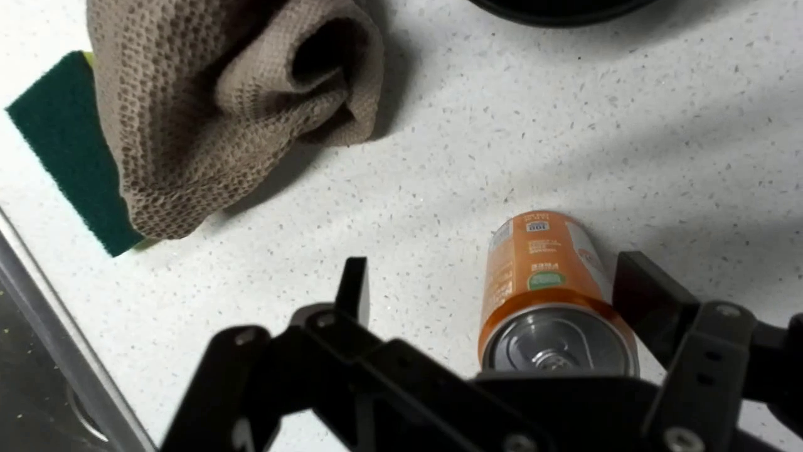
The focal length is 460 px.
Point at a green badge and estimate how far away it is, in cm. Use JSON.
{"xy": [542, 280], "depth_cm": 17.5}
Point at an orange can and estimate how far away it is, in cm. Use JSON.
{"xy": [553, 327], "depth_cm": 16.4}
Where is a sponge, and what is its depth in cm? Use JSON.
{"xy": [54, 110], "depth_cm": 27.3}
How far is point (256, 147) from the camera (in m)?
0.25
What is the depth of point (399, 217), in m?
0.27
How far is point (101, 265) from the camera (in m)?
0.33
